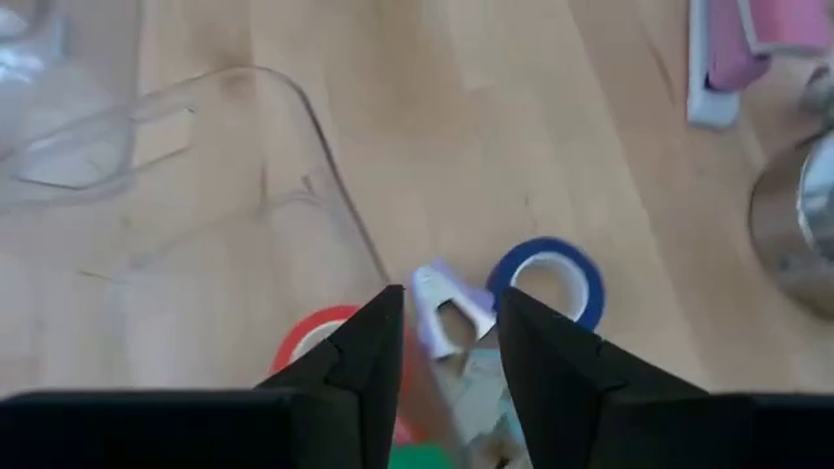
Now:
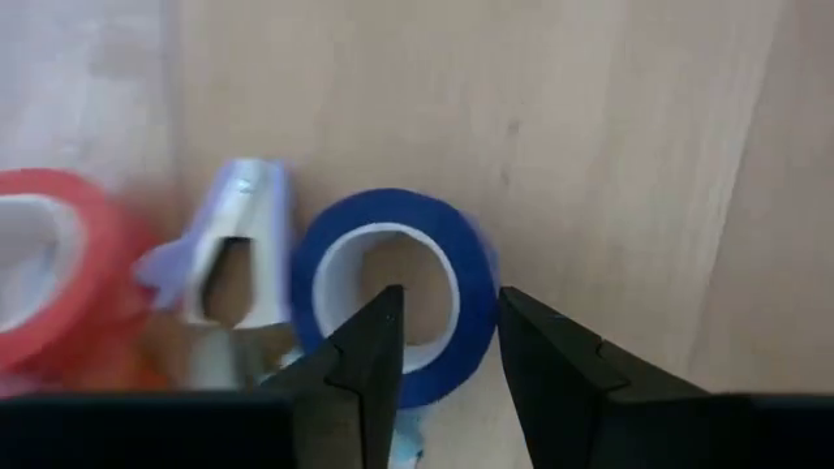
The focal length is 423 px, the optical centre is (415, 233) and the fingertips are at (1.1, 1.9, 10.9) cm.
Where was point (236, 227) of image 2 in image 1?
[439, 298]
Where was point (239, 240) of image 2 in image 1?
[444, 303]
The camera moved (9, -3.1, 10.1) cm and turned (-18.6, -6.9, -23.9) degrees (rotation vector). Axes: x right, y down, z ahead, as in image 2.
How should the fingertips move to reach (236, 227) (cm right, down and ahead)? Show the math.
Same point in image 1: (439, 298)
Lens distortion: small
With the camera's turn undone = (439, 298) rotated by (18.6, 6.9, 23.9) degrees = (489, 178)
Disparity in x = 489 - 236 = 253 px
Pixels from centre = 489 - 415 = 74 px
Depth = (focal length · move right - pixels from centre · move ahead) / disparity = (423 · 9 - 74 · 10.1) / 253 = (3807 - 747.4) / 253 = 3059.6 / 253 = 12.1 cm
Right of the camera = (x - centre x) · depth / focal length = (236 - 415) · 12.1 / 423 = -5.1 cm
Down from the camera = (y - centre y) · depth / focal length = (227 - 233) · 12.1 / 423 = -0.2 cm
From the fingertips = (right, down, depth) - fingertips = (-5.1, -0.2, 12.1) - (1.1, 1.9, 10.9) = (-6.2, -2.1, 1.2) cm
If I closed now, would that point be between the fingertips? no
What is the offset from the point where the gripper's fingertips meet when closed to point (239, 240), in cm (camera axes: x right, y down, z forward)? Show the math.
Same point in image 1: (444, 303)
Lens distortion: small
With the camera's turn undone = (444, 303) rotated by (18.6, 6.9, 23.9) degrees = (492, 185)
Disparity in x = 492 - 239 = 253 px
Pixels from centre = 492 - 415 = 77 px
Depth = (focal length · move right - pixels from centre · move ahead) / disparity = (423 · 9 - 77 · 10.1) / 253 = (3807 - 777.7) / 253 = 3029.3 / 253 = 12.0 cm
Right of the camera = (x - centre x) · depth / focal length = (239 - 415) · 12.0 / 423 = -5.0 cm
Down from the camera = (y - centre y) · depth / focal length = (240 - 233) · 12.0 / 423 = 0.2 cm
From the fingertips = (right, down, depth) - fingertips = (-5.0, 0.2, 12.0) - (1.1, 1.9, 10.9) = (-6.1, -1.7, 1.1) cm
If I closed now, would that point be between the fingertips? no
